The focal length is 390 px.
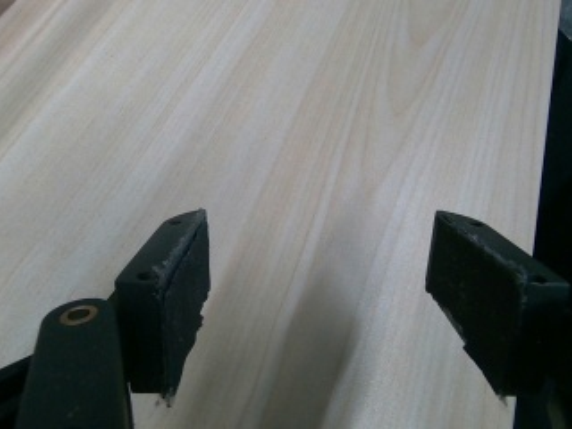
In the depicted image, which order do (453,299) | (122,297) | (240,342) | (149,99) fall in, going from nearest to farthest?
(122,297), (453,299), (240,342), (149,99)

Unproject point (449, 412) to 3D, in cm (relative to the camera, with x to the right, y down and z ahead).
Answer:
(5.3, 6.4, 12.5)

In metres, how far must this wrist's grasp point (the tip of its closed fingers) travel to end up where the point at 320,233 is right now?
0.026

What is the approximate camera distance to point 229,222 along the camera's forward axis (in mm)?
135

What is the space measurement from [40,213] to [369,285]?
112mm

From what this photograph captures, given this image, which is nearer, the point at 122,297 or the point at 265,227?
the point at 122,297

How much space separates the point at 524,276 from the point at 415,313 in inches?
2.77

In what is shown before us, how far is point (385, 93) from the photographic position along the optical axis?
16.7cm

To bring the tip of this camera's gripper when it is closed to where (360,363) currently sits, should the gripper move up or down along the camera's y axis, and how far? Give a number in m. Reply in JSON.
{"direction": "down", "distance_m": 0.041}

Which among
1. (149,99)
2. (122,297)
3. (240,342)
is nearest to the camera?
(122,297)

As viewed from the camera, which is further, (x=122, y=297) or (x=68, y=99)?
(x=68, y=99)

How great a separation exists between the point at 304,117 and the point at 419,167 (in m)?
0.051

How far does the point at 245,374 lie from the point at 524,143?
15.2cm

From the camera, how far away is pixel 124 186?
133 millimetres

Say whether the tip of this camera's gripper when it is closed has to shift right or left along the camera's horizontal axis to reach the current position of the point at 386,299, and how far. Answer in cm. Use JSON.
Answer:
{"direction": "right", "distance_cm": 2.6}

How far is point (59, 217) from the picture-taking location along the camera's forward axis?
12.6 cm

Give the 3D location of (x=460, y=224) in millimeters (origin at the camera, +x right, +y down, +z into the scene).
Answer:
(41, 2, 90)

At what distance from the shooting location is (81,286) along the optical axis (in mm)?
119

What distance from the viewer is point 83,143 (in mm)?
136

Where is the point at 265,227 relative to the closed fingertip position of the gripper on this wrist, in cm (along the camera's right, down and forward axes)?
(-1.7, -0.3, 2.3)

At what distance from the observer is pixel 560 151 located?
10.10 inches

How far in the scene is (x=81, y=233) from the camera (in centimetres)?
12.5

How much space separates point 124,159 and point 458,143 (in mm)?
134

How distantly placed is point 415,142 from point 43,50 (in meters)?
0.150

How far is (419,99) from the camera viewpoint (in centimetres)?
16.9

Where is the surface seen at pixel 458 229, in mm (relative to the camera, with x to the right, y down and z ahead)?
(39, 3, 88)

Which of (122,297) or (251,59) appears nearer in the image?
(122,297)
